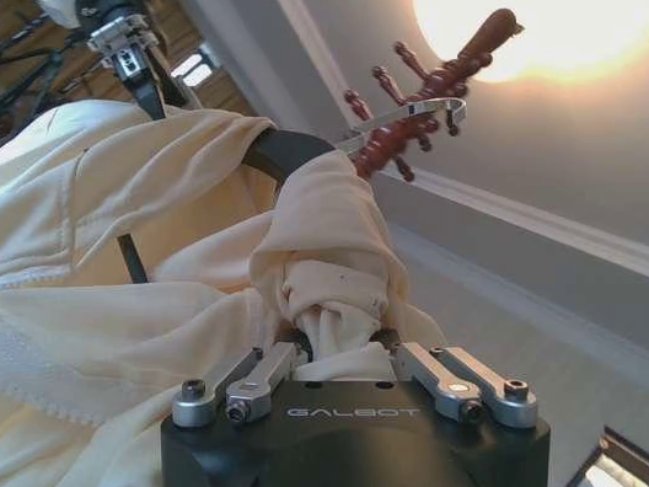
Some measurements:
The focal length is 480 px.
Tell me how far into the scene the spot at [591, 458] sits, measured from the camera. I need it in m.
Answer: 3.11
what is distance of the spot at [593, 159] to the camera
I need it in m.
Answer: 2.55
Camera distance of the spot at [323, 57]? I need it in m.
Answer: 3.85
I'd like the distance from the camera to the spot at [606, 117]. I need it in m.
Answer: 2.28
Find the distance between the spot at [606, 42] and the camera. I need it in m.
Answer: 1.99
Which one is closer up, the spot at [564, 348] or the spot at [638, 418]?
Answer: spot at [638, 418]
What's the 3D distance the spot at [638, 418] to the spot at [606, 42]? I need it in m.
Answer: 2.45
